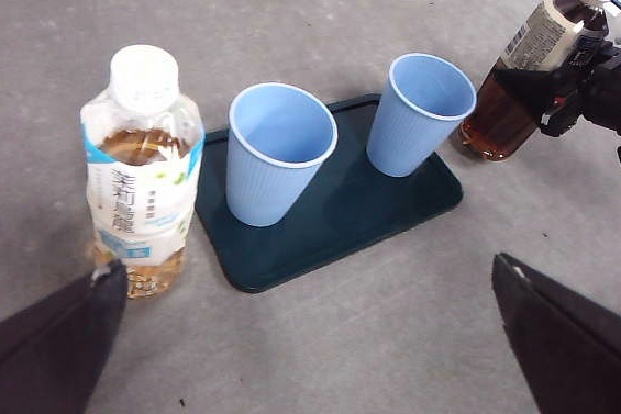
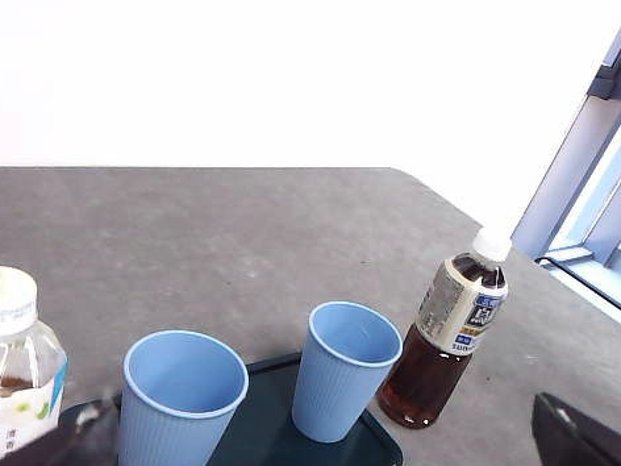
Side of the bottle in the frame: right.
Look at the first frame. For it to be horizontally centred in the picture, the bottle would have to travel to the right.
